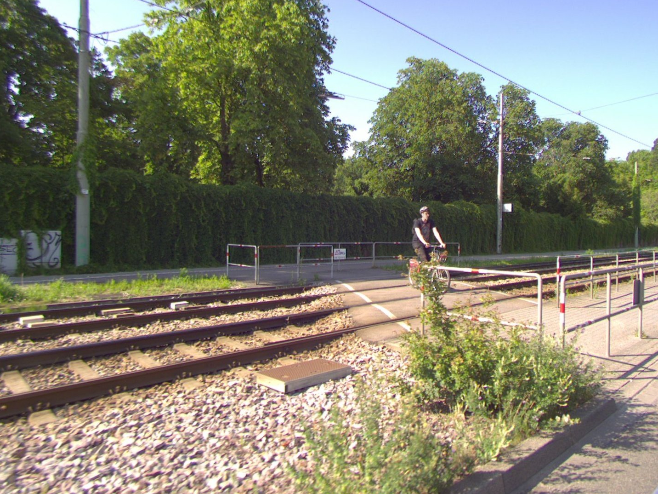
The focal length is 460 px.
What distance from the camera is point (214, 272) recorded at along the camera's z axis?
47.3 feet

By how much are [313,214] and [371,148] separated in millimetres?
24266

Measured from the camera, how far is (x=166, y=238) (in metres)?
15.5

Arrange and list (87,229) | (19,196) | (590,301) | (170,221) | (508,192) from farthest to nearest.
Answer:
(508,192)
(170,221)
(87,229)
(19,196)
(590,301)

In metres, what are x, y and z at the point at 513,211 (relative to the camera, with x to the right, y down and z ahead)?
(13.06, -2.41, 32.10)

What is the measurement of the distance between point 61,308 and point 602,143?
179 feet

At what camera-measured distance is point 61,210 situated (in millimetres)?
13388

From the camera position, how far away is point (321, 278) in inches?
546

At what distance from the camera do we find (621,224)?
50.8m

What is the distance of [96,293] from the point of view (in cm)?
994

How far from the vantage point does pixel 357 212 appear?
21.8m

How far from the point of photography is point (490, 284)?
1418 centimetres

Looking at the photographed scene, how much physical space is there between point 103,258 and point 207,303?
6.20m

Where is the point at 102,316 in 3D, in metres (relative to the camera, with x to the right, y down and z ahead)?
(-4.04, 1.18, 8.19)

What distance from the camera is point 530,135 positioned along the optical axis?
30.5 meters

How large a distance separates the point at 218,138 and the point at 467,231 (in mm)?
16098

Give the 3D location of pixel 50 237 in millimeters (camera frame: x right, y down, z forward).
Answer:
(-7956, -271, 13043)

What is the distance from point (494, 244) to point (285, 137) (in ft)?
59.1

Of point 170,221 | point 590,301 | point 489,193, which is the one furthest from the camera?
point 489,193

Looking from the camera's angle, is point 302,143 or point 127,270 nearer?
point 127,270

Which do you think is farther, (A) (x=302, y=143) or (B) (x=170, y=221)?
(A) (x=302, y=143)

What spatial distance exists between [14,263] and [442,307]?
11416 millimetres

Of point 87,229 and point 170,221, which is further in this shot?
point 170,221
